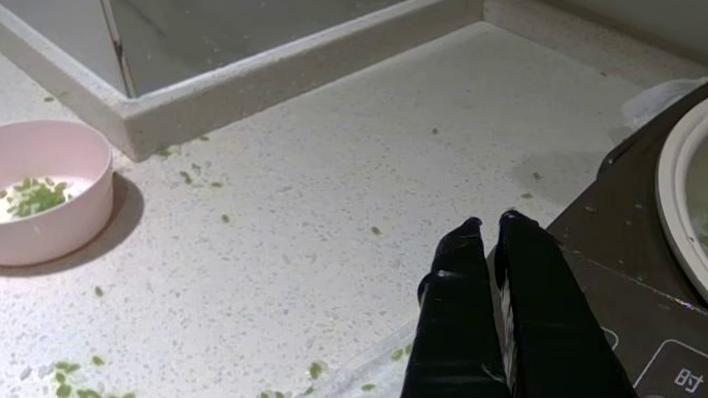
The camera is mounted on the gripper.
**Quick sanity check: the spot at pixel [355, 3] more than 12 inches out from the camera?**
yes

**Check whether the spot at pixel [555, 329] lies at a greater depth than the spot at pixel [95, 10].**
no

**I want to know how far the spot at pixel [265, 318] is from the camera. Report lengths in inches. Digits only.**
16.9

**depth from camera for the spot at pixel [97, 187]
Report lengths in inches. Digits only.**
18.6

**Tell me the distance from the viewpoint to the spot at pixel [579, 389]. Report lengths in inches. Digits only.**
3.3

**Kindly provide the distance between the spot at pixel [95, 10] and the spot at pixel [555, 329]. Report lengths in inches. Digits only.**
20.0

